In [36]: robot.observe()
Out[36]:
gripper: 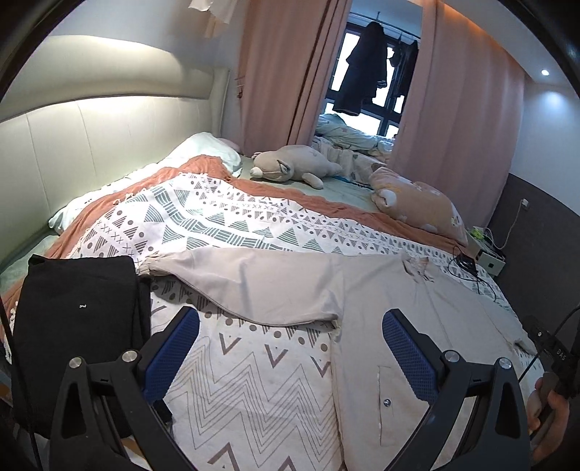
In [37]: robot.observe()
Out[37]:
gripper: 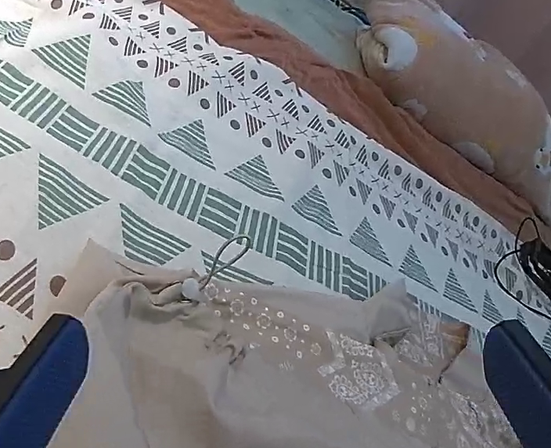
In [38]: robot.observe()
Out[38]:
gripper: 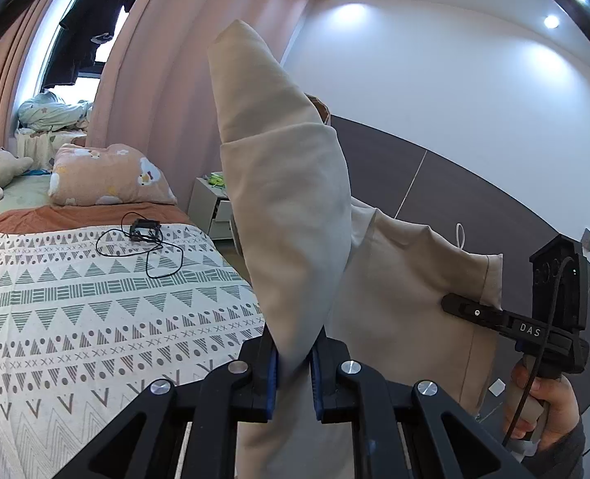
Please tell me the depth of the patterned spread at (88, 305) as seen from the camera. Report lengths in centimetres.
About 43.1 centimeters.
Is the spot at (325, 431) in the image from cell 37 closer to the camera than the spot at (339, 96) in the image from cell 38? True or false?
True.
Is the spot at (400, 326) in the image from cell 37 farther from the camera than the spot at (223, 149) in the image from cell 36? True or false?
False.
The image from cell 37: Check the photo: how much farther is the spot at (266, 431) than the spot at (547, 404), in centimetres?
About 22.7 centimeters.
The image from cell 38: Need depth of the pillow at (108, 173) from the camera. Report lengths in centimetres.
About 83.8 centimeters.
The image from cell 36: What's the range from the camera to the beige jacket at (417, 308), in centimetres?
About 50.4 centimeters.
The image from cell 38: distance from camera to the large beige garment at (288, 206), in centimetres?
About 9.2 centimeters.
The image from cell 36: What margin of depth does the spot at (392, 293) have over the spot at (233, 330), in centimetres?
About 17.9 centimeters.
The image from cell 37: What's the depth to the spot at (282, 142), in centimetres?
About 58.9 centimeters.
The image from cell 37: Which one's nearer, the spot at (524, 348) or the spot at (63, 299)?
The spot at (524, 348).
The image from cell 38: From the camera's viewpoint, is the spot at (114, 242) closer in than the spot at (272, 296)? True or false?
False.
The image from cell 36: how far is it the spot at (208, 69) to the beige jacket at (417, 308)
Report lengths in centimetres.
About 167.5 centimeters.
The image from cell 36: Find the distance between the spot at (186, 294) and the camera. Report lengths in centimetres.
About 39.3 centimeters.
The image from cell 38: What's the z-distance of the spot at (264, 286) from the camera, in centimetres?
About 9.2 centimeters.
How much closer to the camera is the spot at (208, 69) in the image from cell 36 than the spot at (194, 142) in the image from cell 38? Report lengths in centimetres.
47.1 centimeters.
